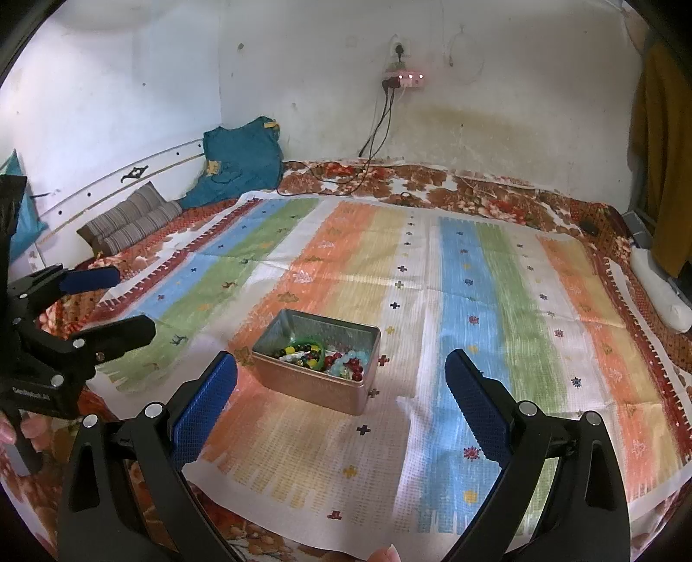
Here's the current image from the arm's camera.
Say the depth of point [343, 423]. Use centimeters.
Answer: 28.3
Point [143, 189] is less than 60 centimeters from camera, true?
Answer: Nope.
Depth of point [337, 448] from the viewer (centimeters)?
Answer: 25.3
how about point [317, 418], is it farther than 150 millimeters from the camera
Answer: Yep.
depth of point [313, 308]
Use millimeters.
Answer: 457
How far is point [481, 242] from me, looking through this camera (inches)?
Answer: 25.4
